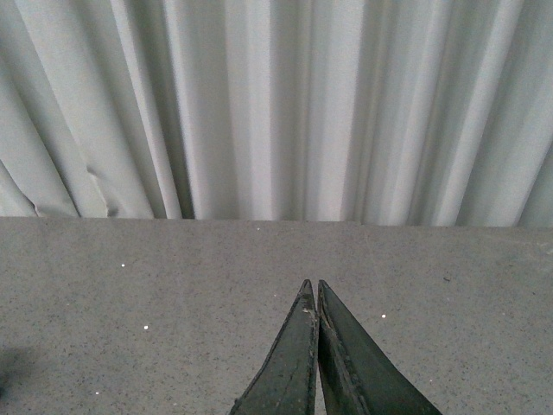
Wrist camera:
Between pixel (448, 317) and pixel (229, 277), the one more in the foreground is pixel (448, 317).
The range from the camera to pixel (49, 364) is 40.0 cm.
The vector from pixel (509, 164) to pixel (448, 317) has a length of 34.6 cm.
In the comparison between pixel (324, 102) and pixel (146, 286), the closer to the camera is pixel (146, 286).
